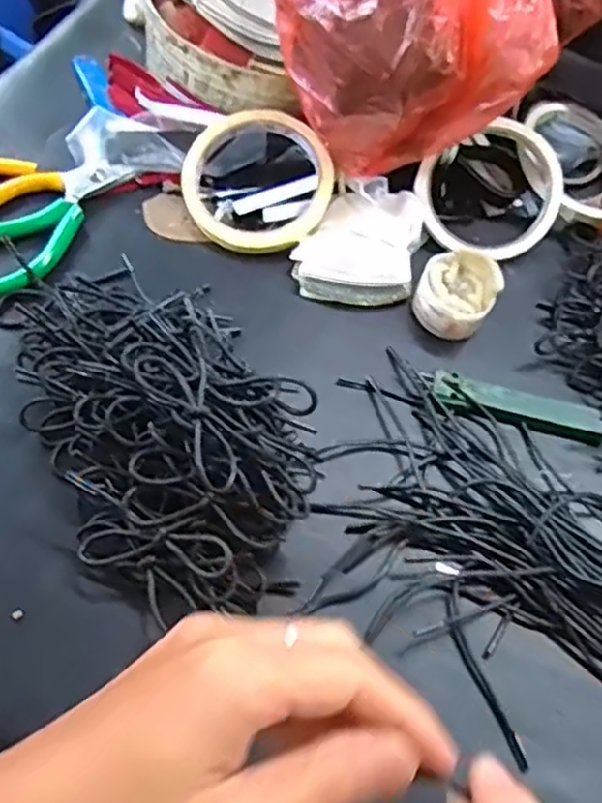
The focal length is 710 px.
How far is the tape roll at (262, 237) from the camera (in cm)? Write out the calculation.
Opposite edges: (180, 179), (336, 179)
Real span ≈ 9.8 cm
Span in the image = 336 - 180 = 156 px
Depth = focal length × real span / span in the image = 710 × 9.8 / 156 = 44.6 cm
